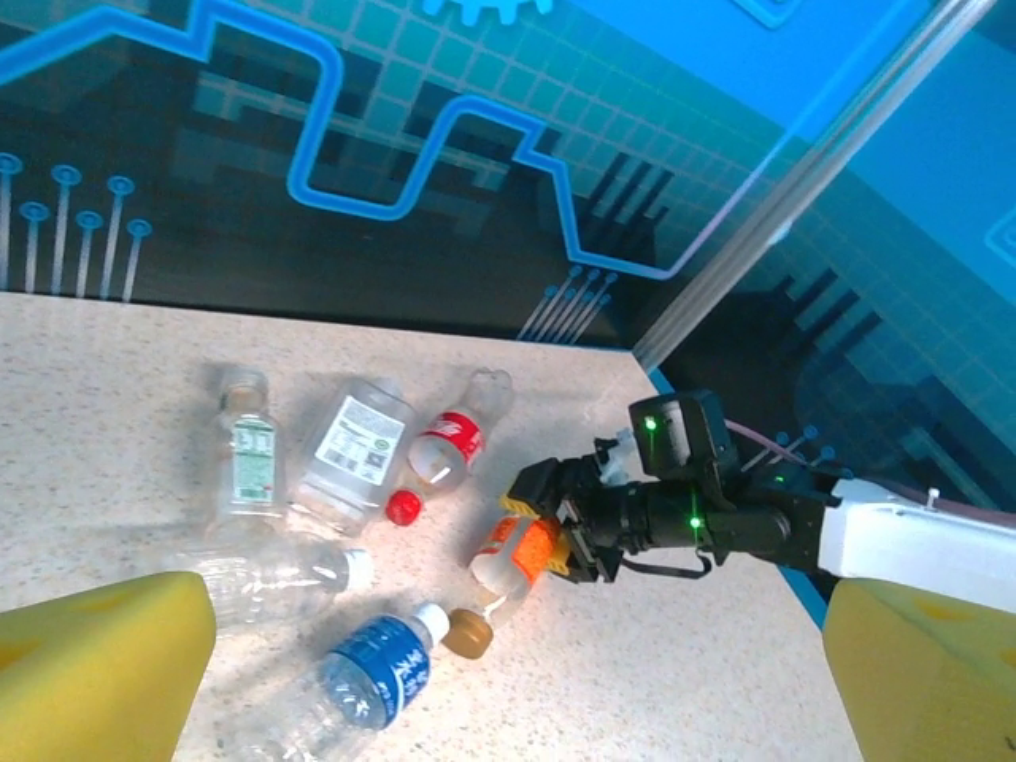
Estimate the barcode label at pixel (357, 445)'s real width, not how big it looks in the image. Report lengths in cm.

I'd say 6.0 centimetres.

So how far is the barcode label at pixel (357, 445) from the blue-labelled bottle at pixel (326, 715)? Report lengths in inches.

It's about 8.6 inches.

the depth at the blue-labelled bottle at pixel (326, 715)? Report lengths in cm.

It's 39.3 centimetres away.

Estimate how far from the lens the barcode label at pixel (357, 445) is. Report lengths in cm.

Estimated at 54.2 centimetres.

